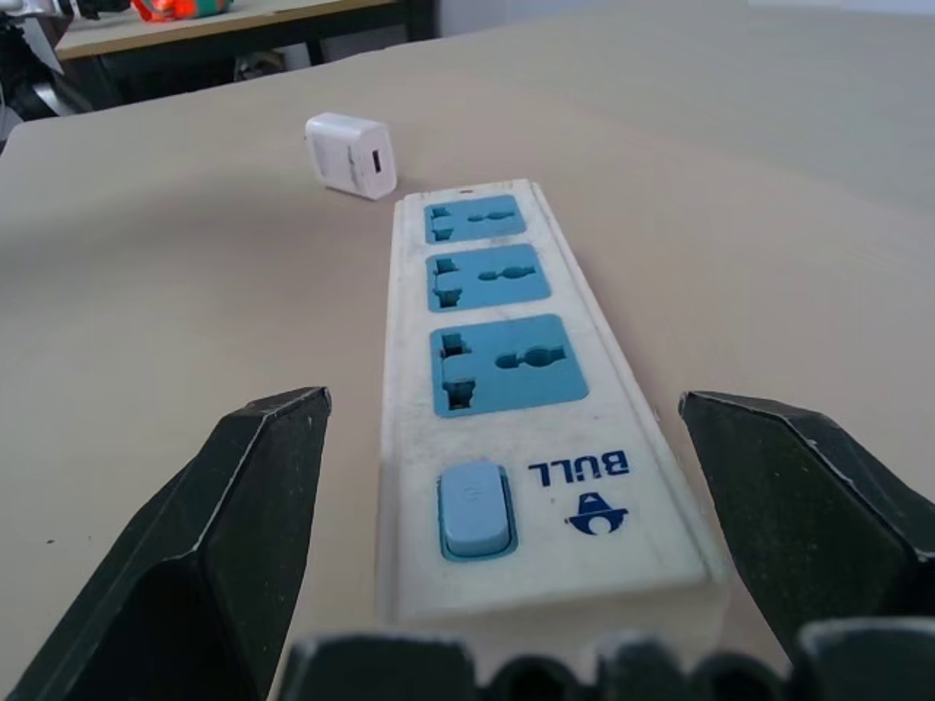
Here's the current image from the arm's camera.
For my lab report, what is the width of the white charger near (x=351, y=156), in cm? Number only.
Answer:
5.3
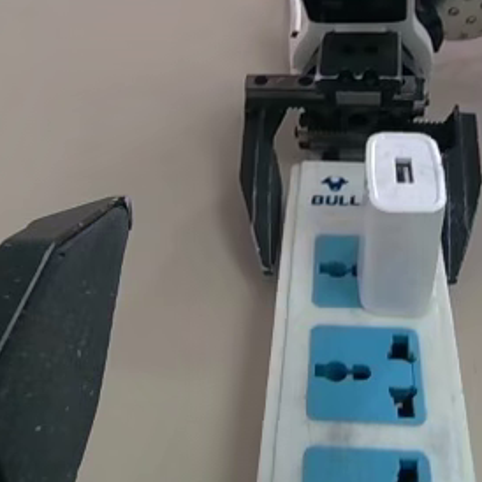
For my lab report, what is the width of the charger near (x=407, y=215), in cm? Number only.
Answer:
2.2
